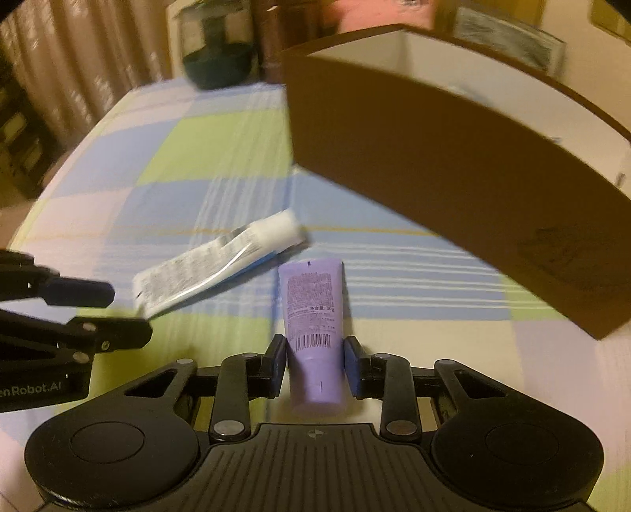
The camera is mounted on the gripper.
* **depth at the spot at x=165, y=351 (cm):** 17.7
* **lens-to-spot at x=144, y=67 distance (cm):** 102.7
* **distance camera to the spot at x=272, y=36 (cm):** 32.5
* **line length the spot at x=272, y=36 to the spot at x=243, y=197 (cm):** 28.9
* **the spot at x=207, y=343 distance from viewpoint (cm):** 18.1
* **Distance (the spot at x=144, y=67, the spot at x=207, y=343) (cm):** 157.5
